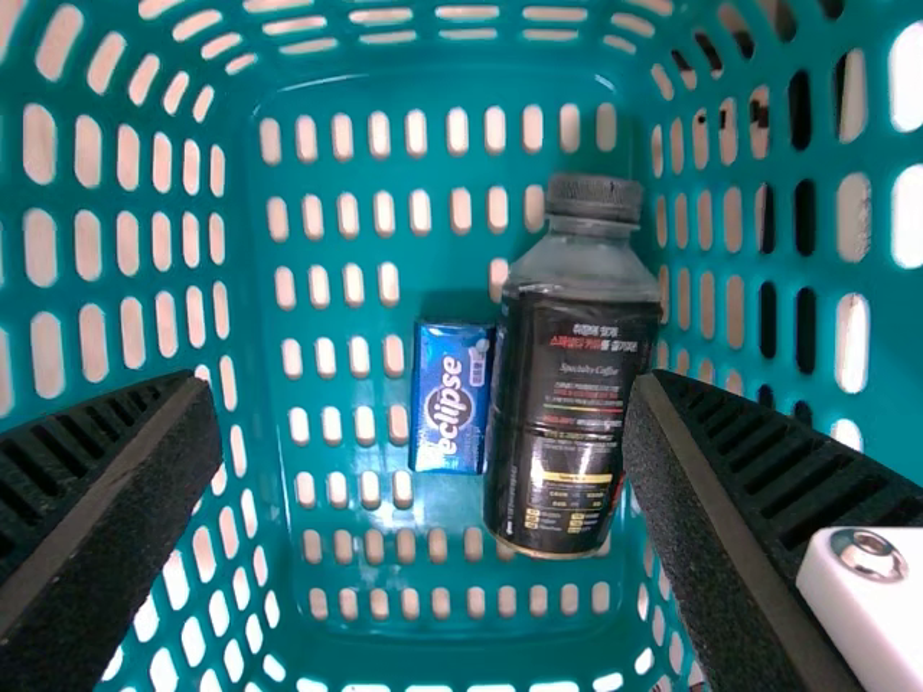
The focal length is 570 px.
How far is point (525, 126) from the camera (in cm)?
27.0
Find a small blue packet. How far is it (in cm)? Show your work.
Position in the image: (450, 397)
Endpoints: (445, 472), (456, 321)
Size in pixels = √((456 - 445)² + (472 - 321)²) = 151 px
Real size ≈ 7.6 cm
Depth = focal length × real size / size in pixels = 570 × 7.6 / 151 = 28.7 cm
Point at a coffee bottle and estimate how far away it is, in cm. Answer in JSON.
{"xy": [570, 418], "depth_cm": 22.8}
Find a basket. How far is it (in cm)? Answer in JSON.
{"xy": [434, 80], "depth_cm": 26.7}
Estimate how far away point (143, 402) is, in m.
0.102
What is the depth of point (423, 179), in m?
0.276
